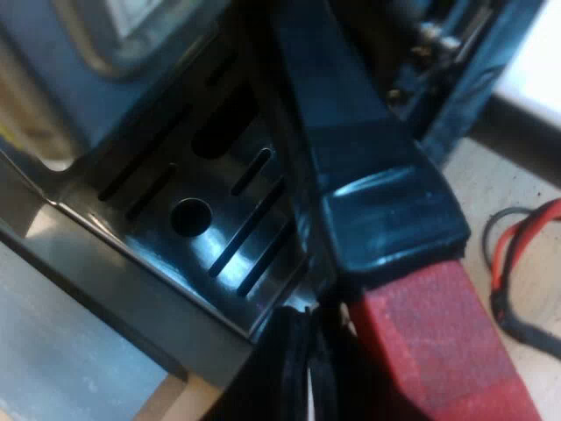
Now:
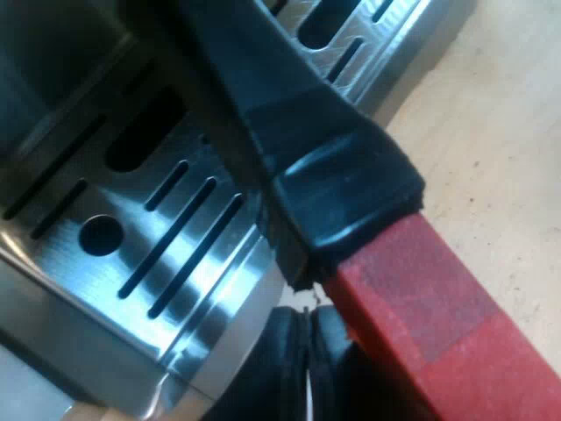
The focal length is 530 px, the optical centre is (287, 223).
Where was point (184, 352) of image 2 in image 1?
hidden
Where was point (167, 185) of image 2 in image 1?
[251, 172]
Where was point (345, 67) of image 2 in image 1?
hidden
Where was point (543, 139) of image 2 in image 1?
out of view
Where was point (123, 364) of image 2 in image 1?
[214, 339]
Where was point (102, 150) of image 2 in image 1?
[189, 137]
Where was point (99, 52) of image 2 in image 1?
[185, 43]
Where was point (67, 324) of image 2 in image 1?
[161, 300]
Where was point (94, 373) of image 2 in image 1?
[186, 347]
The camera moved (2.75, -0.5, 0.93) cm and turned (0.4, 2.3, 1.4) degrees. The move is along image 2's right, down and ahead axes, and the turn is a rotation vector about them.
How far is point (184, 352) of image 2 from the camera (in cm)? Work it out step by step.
Match in image 1: hidden, so can't triangulate
Estimated depth: about 22.1 cm
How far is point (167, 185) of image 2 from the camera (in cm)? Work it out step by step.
Match in image 1: (251, 172)
Lens distortion: small
With the camera's turn undone = (251, 172) rotated by (-0.4, -2.3, -1.4) degrees = (228, 177)
Shift in x = 228 - 167 = 61 px
Pixels from centre = 228 - 287 = -59 px
Depth = (focal length * move right - pixels from centre * move ahead) / shift = (530 * 2.75 - (-59) * 0.93) / 61 = (1457.5 - (-54.87)) / 61 = 1512.37 / 61 = 24.8 cm
